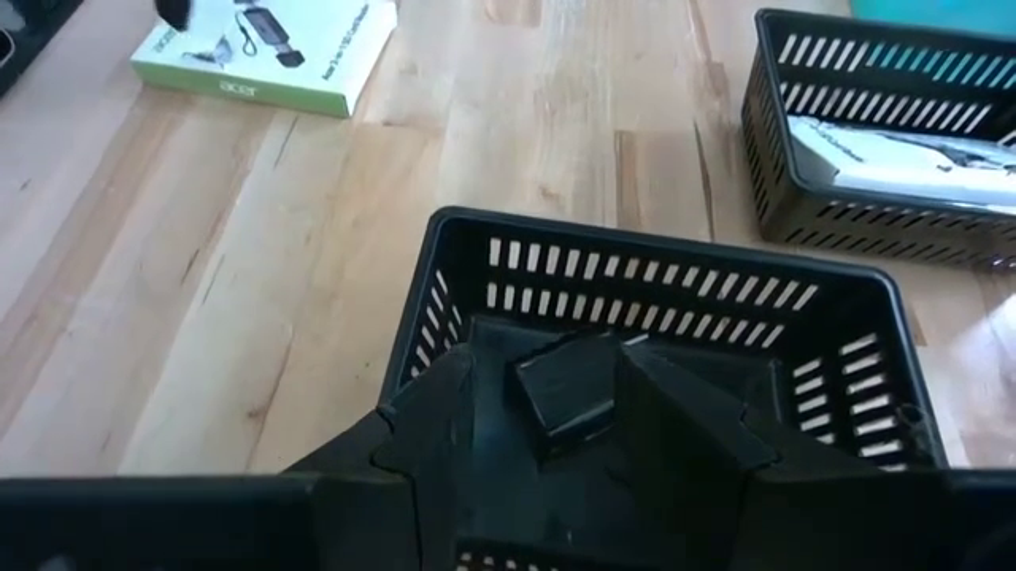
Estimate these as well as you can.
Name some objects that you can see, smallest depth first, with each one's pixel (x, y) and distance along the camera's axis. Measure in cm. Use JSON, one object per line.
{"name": "small black box", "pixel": [564, 390], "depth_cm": 17.0}
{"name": "black plastic basket", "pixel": [832, 344], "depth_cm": 18.8}
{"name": "black plastic basket", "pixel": [854, 72], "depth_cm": 26.2}
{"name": "white green acer box", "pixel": [319, 57], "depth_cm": 27.2}

